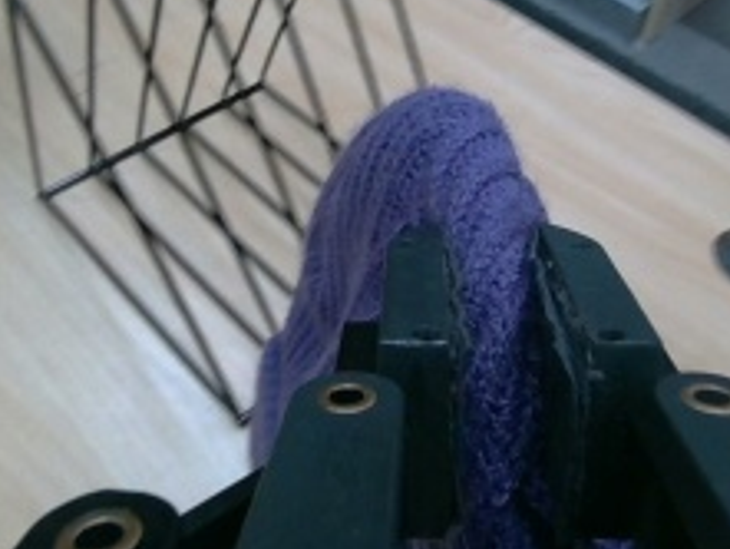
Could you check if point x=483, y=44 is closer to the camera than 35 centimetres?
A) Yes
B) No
B)
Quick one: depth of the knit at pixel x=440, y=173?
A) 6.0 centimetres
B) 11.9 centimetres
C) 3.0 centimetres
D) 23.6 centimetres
B)
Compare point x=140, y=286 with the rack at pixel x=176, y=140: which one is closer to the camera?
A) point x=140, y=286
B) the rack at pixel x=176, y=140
A)
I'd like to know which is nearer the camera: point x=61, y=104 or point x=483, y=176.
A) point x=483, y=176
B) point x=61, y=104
A)
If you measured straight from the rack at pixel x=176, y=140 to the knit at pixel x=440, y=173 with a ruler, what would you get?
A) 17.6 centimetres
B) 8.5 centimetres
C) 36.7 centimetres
C)
